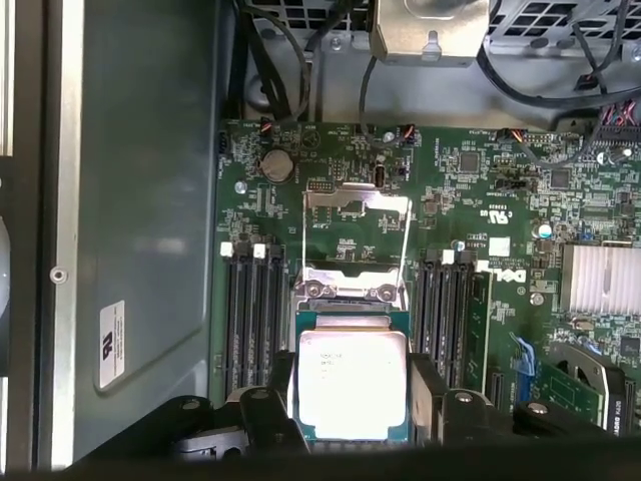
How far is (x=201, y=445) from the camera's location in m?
0.117

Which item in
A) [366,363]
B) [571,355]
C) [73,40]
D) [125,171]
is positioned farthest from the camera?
[571,355]

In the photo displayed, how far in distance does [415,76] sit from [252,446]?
248mm

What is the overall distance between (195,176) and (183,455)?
15.6cm

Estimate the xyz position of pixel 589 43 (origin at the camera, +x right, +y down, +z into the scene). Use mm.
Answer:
(174, -131, 254)

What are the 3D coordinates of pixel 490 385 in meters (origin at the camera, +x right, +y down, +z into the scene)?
(0.107, 0.088, 0.248)

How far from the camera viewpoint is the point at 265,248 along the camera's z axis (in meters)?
0.246

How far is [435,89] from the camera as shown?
0.266 m

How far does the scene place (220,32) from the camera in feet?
0.852

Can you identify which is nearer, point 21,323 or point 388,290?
point 21,323

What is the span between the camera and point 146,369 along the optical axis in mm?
178

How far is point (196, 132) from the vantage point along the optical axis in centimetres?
22.7

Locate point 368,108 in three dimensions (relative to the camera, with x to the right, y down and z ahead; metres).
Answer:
(0.032, -0.093, 0.268)

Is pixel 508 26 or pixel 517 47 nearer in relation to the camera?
pixel 508 26

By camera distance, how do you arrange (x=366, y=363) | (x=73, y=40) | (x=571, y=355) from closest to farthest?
(x=73, y=40)
(x=366, y=363)
(x=571, y=355)

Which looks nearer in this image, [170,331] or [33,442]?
[33,442]

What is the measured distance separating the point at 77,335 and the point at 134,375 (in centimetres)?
6.1

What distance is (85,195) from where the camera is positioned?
0.113m

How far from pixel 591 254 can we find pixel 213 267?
0.237 meters

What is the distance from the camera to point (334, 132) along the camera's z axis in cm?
25.4

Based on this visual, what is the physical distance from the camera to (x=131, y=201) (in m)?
0.157

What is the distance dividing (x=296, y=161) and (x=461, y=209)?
110 millimetres

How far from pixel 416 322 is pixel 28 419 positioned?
20.2cm
